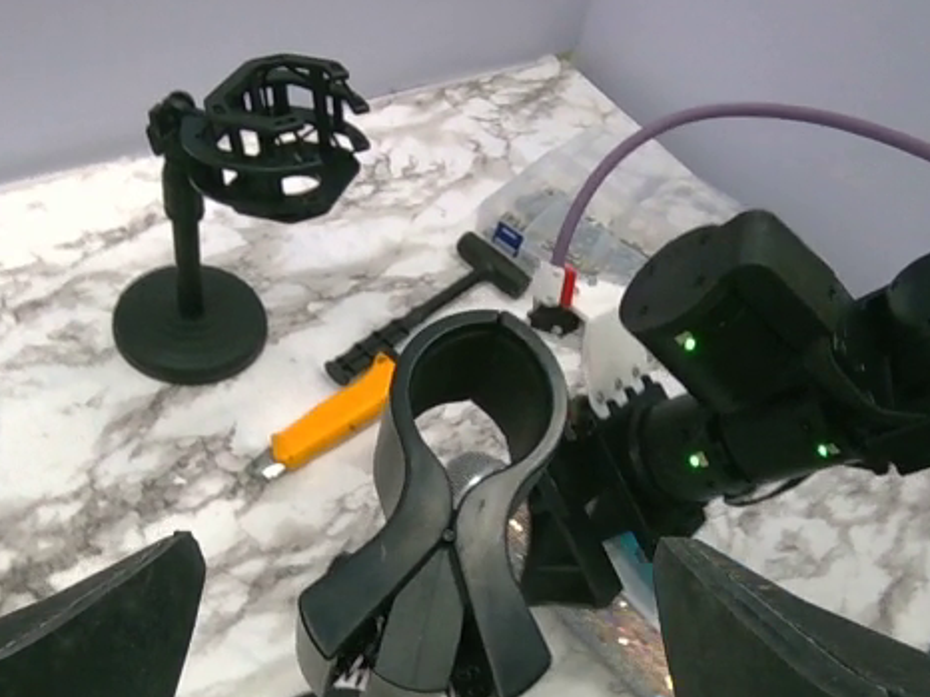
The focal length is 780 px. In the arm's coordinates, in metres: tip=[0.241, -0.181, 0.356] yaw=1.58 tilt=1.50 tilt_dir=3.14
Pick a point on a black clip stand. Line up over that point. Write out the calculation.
Black clip stand: at (418, 612)
Going straight down, the gripper lands at: (411, 610)
Offset right in the picture ~ 0.002 m
Offset up in the picture ~ 0.000 m
Picture right, in the arm's axes = (cos(yaw), sin(yaw)) = (cos(1.58), sin(1.58)) = (-0.009, 1.000)
Picture up, in the arm's axes = (-sin(yaw), cos(yaw)) = (-1.000, -0.009)
Move = offset right * picture right + offset up * picture up = 0.002 * (-0.009, 1.000) + 0.000 * (-1.000, -0.009) = (0.000, 0.002) m
New position = tip + move = (0.241, -0.181) + (0.000, 0.002) = (0.241, -0.179) m
Distance to move = sqrt(0.000**2 + 0.002**2) = 0.002 m
Lined up already (within 0.02 m)? 0.002 < 0.02, so yes
